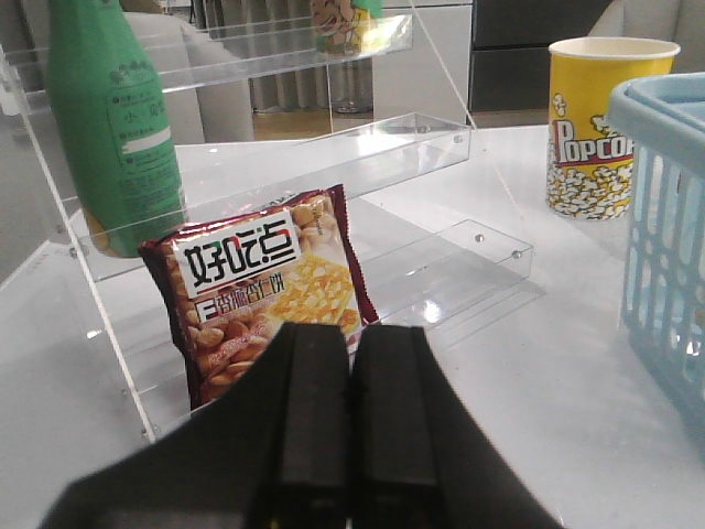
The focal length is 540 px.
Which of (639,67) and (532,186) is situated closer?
(639,67)

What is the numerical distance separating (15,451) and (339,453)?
0.364 meters

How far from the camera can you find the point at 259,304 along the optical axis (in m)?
0.350

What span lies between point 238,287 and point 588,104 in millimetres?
394

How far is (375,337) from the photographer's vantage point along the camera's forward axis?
10.7 cm

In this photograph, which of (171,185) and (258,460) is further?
(171,185)

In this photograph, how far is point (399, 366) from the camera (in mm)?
97

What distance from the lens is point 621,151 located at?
1.795ft

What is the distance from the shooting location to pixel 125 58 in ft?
1.032

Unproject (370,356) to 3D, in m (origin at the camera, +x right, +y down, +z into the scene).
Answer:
(0.003, 0.021, 0.100)

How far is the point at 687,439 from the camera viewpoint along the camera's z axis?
1.085ft

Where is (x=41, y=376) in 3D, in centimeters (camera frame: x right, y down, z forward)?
(-23.6, 10.3, 41.2)

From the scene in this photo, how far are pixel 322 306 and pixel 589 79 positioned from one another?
348 mm

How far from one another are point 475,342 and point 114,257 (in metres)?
0.269

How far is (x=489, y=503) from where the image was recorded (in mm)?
66

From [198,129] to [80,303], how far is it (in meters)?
1.178

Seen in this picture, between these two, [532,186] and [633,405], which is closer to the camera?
[633,405]

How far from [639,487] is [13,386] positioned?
42.6cm

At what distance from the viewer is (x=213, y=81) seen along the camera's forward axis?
41.9cm

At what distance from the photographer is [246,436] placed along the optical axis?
7.4 centimetres

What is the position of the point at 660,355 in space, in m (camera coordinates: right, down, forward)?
(0.205, 0.077, 0.365)

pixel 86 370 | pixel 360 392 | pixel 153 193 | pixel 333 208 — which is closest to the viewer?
pixel 360 392

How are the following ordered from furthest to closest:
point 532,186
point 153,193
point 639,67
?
1. point 532,186
2. point 639,67
3. point 153,193
